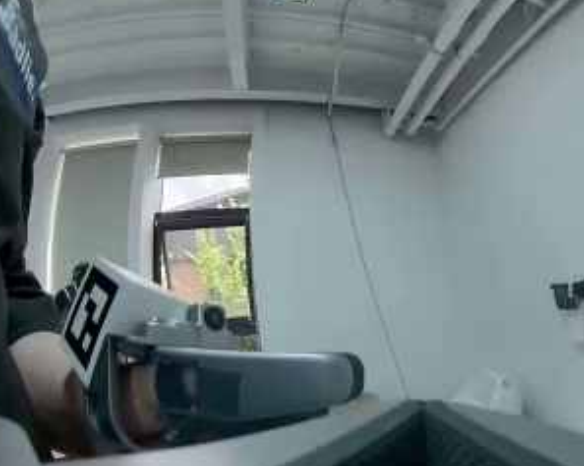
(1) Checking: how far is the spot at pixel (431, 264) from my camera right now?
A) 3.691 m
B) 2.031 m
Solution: B
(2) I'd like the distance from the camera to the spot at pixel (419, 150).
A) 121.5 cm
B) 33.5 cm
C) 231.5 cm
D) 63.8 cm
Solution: C
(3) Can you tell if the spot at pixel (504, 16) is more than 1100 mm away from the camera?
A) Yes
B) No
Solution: A
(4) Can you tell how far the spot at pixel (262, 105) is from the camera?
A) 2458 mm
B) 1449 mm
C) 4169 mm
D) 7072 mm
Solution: A
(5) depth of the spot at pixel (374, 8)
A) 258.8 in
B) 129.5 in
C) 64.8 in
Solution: C
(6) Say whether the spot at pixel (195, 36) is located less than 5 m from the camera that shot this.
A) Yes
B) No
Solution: A
